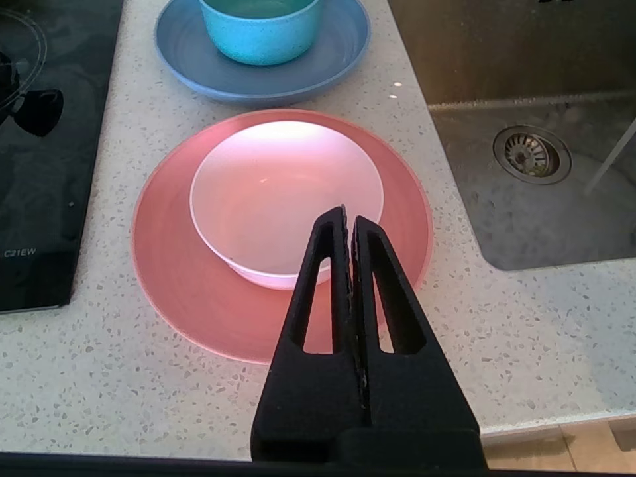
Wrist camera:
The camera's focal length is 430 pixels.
From the camera, how far is pixel (423, 248), in centimeters?
Answer: 26.9
What's the depth of the pink dish located at (281, 192) in this frame, in centimeters?
Answer: 28.7
Using depth, how far is the pink dish located at (281, 192) from pixel (110, 443), in centimeters?
Answer: 17.6
Relative to the camera, is pixel (619, 179) farther off than pixel (110, 443)? Reply YES or NO.
Answer: YES
checking depth order, pixel (136, 200) or pixel (604, 404) nearer the camera?
Answer: pixel (604, 404)
